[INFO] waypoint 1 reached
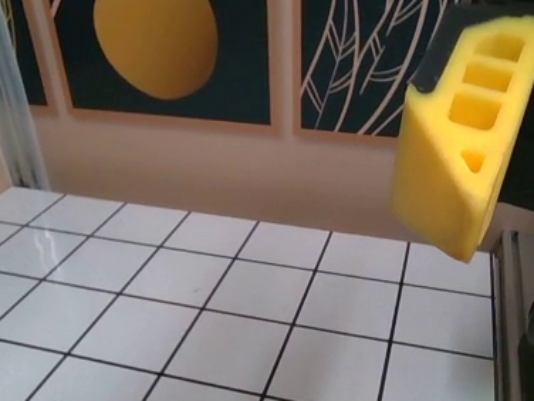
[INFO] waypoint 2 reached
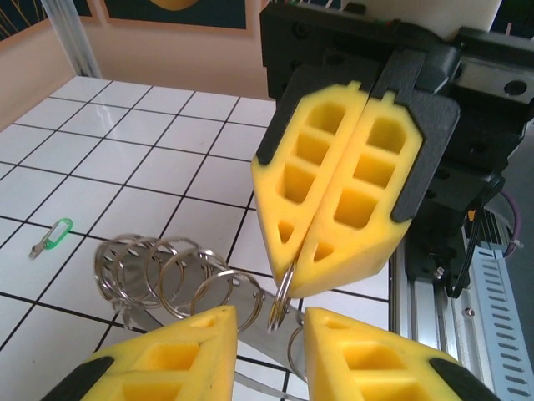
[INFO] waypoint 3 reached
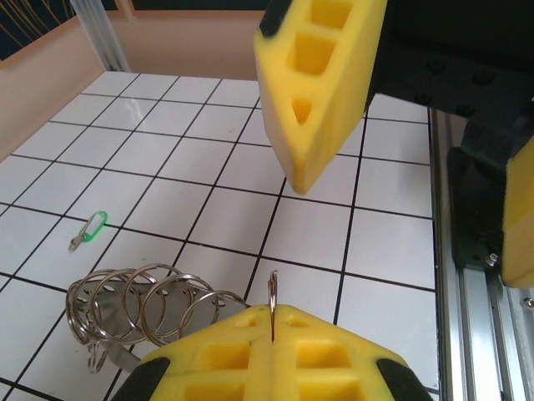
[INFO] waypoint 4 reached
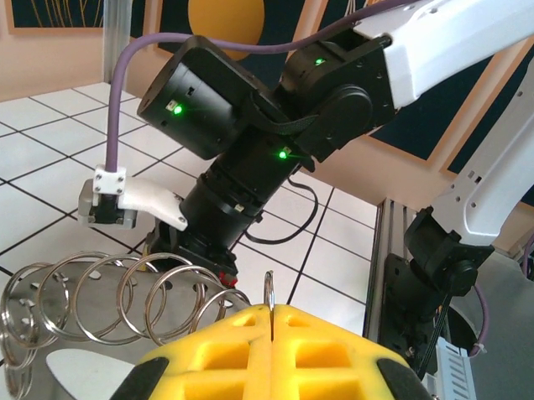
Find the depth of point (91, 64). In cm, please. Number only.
77.4
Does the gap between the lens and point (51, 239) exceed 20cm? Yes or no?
Yes
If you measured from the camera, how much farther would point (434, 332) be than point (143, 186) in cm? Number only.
17.0
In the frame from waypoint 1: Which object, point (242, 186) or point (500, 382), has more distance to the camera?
point (242, 186)
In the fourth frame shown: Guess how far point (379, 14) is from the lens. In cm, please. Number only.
23.8
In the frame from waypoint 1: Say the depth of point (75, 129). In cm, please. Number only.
87.3
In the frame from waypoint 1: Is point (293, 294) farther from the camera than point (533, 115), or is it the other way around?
point (293, 294)
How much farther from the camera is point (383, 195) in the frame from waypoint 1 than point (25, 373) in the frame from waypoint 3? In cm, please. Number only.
42.0
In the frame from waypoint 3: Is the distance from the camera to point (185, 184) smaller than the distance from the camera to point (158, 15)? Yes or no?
Yes
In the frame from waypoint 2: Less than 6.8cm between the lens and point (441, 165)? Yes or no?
No
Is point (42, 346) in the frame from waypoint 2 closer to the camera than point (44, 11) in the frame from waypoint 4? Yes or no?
Yes
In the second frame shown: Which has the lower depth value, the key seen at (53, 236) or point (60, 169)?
key seen at (53, 236)
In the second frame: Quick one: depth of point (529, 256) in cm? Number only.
41.8
